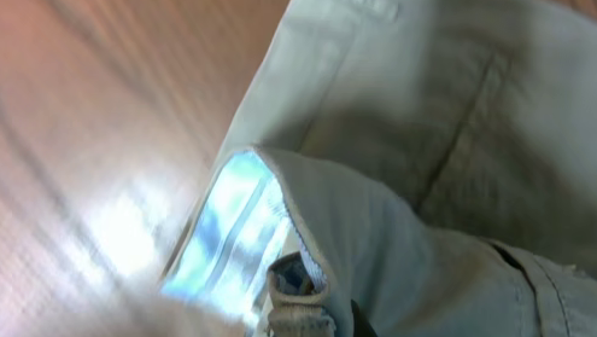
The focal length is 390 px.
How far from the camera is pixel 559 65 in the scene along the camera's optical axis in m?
0.211

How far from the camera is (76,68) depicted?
198 mm

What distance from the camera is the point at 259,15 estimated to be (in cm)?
20.2

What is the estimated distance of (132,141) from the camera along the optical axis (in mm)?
202

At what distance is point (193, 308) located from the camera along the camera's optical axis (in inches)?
8.25

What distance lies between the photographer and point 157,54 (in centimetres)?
20.0

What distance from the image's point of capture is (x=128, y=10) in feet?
0.649

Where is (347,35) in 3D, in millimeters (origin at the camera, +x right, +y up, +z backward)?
(26, 68, -204)

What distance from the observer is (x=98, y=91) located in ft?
0.654

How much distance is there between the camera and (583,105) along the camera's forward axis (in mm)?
213

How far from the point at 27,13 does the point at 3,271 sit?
0.126 meters

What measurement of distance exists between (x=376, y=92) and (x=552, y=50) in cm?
10.4

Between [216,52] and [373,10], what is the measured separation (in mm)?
83

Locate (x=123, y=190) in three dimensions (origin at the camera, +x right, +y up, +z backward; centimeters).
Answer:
(-8.8, -1.1, -20.3)

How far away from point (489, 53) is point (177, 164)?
17.6cm

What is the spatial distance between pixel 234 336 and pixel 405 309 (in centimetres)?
10.4

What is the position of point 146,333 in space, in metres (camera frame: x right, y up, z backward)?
(-0.080, -0.088, -0.209)

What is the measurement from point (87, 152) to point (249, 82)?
3.44 inches
